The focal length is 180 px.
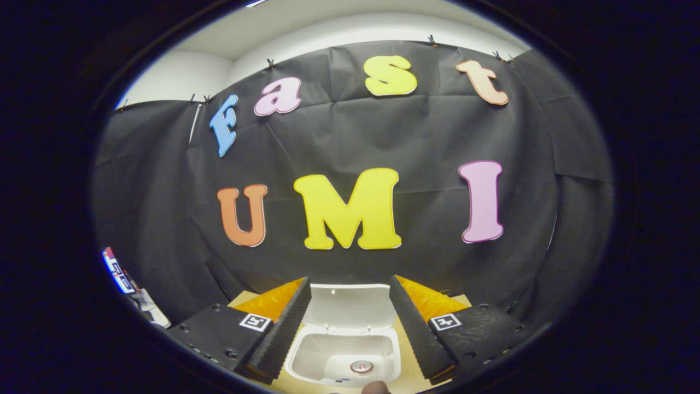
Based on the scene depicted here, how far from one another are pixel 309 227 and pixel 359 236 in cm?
17.7

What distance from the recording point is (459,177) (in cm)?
47.4

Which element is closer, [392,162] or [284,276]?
[392,162]

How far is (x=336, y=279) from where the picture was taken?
0.607m

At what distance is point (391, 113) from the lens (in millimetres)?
503

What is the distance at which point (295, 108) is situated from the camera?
561 millimetres

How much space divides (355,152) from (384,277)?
19.87 inches

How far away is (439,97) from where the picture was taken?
0.442 metres

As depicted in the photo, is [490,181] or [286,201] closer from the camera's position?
[490,181]

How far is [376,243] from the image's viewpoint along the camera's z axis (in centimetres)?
56.3

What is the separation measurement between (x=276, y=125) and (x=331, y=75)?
0.326 m

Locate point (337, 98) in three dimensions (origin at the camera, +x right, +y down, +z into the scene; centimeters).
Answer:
(-5.5, -43.9, 53.6)

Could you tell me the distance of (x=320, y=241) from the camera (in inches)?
23.61

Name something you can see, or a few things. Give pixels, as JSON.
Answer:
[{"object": "pop can", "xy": [361, 366]}, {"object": "garbage bin", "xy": [343, 355]}]

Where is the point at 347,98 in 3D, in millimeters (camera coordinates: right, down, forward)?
(-16, -434, 527)

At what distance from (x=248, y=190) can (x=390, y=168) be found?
565mm

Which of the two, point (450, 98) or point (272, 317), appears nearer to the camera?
point (272, 317)

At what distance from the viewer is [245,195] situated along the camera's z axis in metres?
0.638
